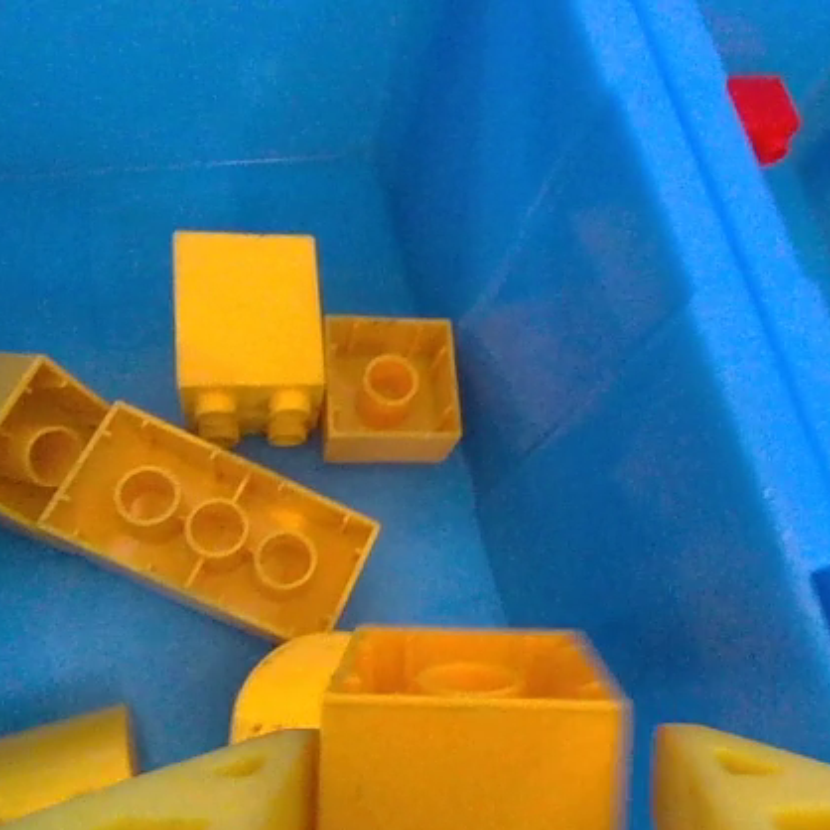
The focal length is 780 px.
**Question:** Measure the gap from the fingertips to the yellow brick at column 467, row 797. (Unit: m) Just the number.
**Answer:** 0.016

